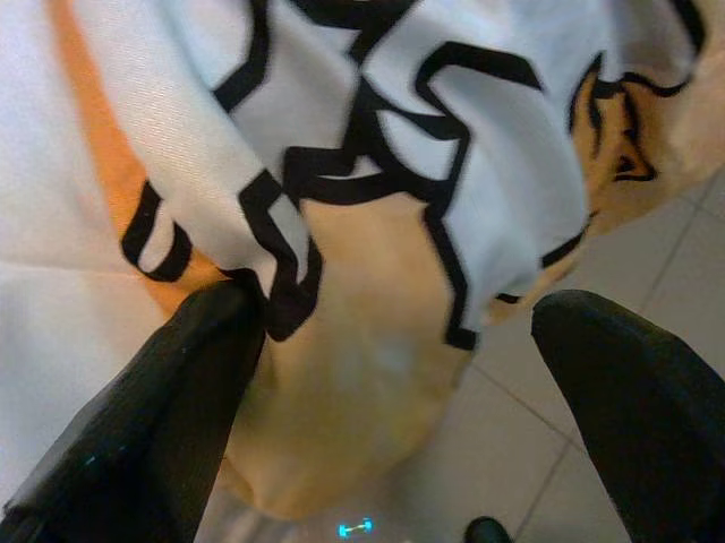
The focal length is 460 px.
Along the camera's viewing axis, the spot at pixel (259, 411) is 10.2 centimeters out.
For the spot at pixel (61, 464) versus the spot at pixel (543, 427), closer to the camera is the spot at pixel (61, 464).
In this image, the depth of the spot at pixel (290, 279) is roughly 9.3 centimeters.
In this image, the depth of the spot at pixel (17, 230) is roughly 8.6 centimeters.
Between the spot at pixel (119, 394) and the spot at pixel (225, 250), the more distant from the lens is the spot at pixel (225, 250).
